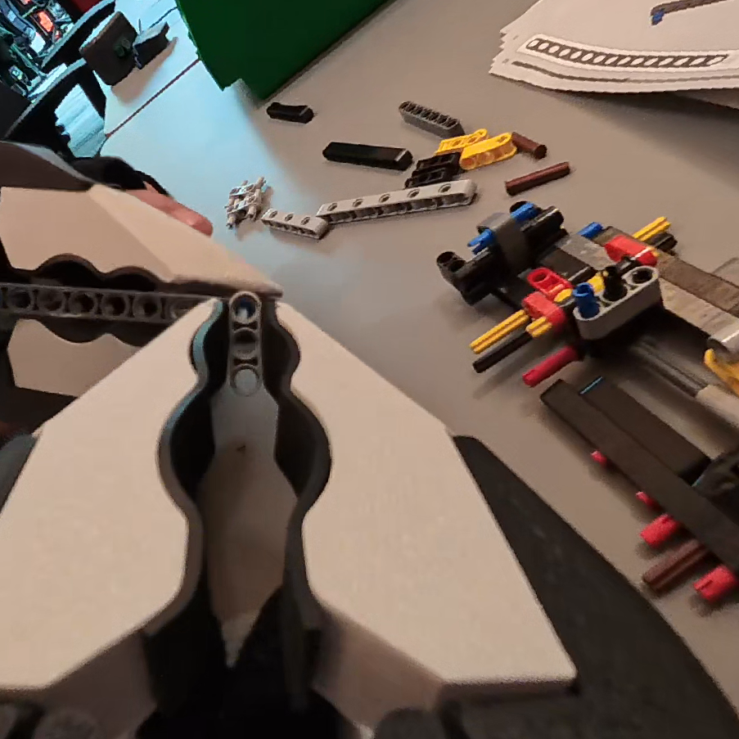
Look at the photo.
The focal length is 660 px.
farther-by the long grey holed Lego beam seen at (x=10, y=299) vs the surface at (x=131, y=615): 9.0 centimetres
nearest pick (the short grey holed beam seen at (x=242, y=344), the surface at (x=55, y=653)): the surface at (x=55, y=653)
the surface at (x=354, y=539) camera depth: 8.0 centimetres
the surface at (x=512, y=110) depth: 32.1 centimetres
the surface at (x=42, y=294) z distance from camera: 15.6 centimetres
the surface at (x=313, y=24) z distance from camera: 48.3 centimetres
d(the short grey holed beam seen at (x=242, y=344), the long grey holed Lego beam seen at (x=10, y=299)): 6.7 centimetres
